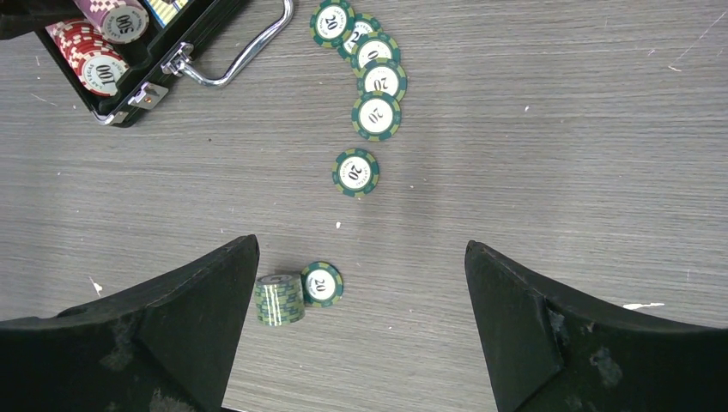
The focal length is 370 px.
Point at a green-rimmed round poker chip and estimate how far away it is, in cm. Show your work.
Location: (375, 112)
Endpoints: (351, 116), (401, 116)
Apparent span = 401 - 351 = 50 px
Physical span ≈ 4.0 cm
Distance = focal length · physical span / apparent span = 370 · 4.0 / 50 = 29.6 cm
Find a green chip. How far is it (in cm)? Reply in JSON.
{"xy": [332, 19], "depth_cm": 30.1}
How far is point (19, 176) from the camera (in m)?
0.40
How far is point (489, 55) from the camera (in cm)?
27.9
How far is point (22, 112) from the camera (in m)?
0.40
